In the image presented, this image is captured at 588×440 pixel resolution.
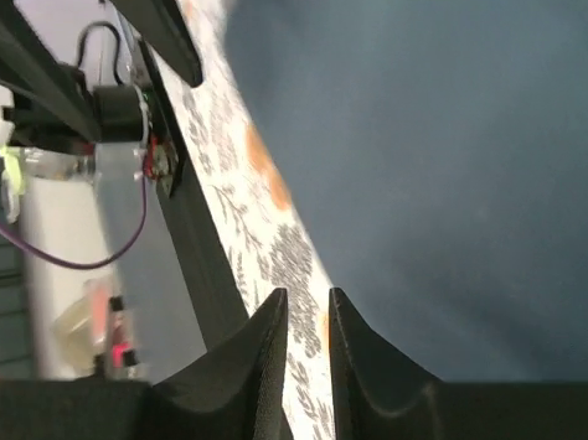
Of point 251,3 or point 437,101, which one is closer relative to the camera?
point 437,101

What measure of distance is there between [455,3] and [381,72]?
47 millimetres

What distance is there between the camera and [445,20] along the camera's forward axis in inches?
7.20

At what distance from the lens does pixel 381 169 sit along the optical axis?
224mm

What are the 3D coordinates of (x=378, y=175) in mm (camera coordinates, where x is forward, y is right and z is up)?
(227, 40, 21)

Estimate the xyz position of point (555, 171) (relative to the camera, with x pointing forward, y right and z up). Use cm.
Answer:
(15.1, 8.3, 1.5)

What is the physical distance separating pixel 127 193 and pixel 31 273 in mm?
1931

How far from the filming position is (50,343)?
2257 millimetres

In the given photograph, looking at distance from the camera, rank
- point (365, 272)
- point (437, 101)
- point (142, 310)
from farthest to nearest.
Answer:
point (142, 310), point (365, 272), point (437, 101)

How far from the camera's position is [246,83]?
0.340 metres

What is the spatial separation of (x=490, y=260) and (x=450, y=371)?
0.052 m

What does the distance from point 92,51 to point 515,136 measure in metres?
0.708

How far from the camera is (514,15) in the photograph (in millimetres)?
158

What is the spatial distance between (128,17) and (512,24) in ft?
0.451

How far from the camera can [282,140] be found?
30.4cm

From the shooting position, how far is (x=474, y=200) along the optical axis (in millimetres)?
180

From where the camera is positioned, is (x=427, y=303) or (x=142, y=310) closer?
(x=427, y=303)

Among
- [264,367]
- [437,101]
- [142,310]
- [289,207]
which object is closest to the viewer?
[264,367]

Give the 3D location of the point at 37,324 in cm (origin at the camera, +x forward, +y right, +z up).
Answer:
(228.4, -119.3, -48.6)

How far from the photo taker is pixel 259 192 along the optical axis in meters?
0.340

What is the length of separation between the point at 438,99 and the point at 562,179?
2.37 inches

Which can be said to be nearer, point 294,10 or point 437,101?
point 437,101

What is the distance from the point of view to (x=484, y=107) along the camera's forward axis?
0.564 ft
